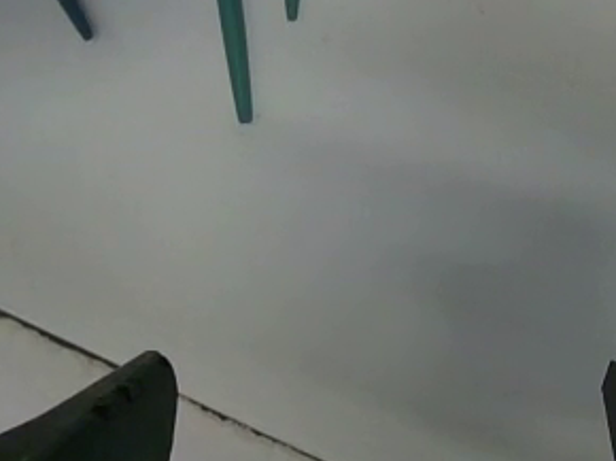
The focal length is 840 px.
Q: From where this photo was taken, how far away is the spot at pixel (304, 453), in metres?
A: ~0.328 metres
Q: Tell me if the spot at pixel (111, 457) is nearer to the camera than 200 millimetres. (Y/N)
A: Y
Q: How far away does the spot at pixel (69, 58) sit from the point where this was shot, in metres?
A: ~0.352 metres
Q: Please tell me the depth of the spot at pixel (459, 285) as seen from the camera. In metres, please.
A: ~0.278 metres
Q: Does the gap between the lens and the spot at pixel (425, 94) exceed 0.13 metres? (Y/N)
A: Y
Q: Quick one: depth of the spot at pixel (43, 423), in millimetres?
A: ~112 millimetres
